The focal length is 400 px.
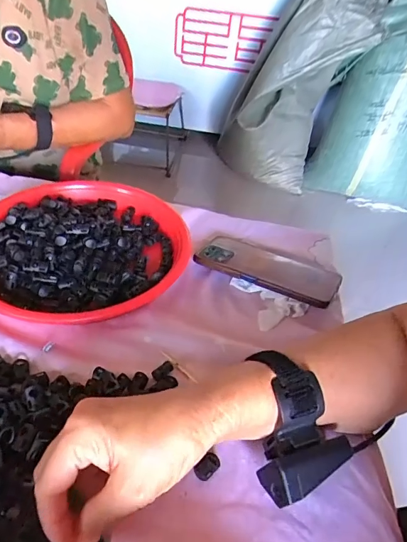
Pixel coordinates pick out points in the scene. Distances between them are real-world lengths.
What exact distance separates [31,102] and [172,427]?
638mm

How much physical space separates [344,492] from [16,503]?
9.35 inches

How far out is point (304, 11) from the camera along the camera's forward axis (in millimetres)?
1352

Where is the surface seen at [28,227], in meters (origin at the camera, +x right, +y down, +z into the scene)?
(-0.202, -0.049, 0.453)

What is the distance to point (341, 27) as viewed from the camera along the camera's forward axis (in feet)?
4.479

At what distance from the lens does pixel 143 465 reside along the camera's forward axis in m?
0.233

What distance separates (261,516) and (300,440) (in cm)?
6.3

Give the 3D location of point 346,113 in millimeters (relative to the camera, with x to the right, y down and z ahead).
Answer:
(497, -547, 1464)

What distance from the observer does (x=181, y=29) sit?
1714 millimetres

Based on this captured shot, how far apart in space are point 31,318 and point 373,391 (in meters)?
0.304

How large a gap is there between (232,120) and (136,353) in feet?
4.060

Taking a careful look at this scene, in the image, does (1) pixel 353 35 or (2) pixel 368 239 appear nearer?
(1) pixel 353 35

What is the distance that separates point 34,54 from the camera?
2.086ft

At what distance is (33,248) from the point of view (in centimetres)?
43.3

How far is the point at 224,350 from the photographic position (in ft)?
1.254

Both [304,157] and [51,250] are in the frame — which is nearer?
[51,250]

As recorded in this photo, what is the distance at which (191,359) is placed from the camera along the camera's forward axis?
0.377 meters

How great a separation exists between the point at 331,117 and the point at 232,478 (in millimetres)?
1476

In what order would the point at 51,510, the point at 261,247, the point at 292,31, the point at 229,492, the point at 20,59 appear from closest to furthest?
the point at 51,510 → the point at 229,492 → the point at 261,247 → the point at 20,59 → the point at 292,31

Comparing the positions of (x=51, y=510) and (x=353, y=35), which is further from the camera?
(x=353, y=35)

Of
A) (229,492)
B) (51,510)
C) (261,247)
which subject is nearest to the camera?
(51,510)

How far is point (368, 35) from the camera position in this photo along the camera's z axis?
1.383 meters

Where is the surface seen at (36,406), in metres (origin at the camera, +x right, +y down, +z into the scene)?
(-0.132, 0.107, 0.303)
